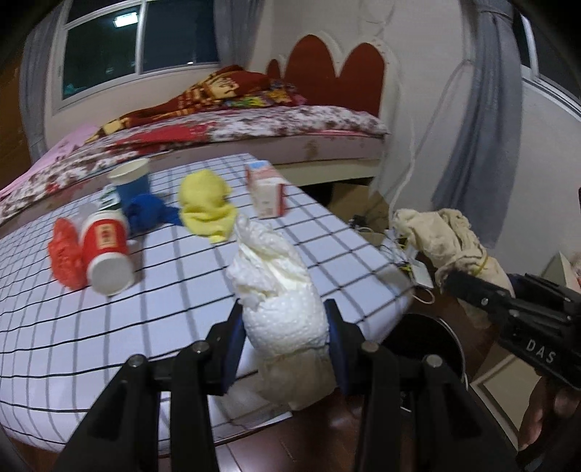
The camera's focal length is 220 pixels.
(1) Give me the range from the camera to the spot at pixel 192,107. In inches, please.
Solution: Its depth is about 44.7 inches.
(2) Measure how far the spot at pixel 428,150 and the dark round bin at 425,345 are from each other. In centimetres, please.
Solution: I get 77.8 centimetres.
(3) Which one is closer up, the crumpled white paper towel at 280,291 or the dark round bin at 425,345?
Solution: Looks like the crumpled white paper towel.
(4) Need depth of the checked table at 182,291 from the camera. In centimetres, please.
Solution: I'd estimate 19.7 centimetres.
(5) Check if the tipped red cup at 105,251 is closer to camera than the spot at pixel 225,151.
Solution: yes
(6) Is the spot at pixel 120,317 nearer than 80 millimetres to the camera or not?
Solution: no
